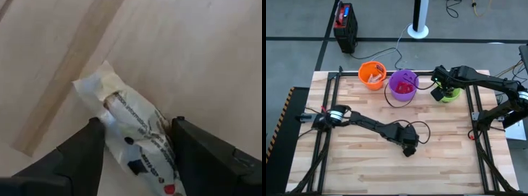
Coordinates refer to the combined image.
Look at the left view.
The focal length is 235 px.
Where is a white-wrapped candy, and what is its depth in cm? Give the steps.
Position in the image: (132, 132)
Edges: (116, 159), (168, 124)
Size in the image = sqrt((168 - 116)^2 + (159 - 124)^2) = 63 px
True size: about 2.8 cm
Depth = focal length * true size / size in the image = 235 * 2.8 / 63 = 10.4 cm
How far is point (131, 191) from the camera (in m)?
0.107
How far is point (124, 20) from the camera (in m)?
0.105
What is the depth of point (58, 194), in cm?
4.9
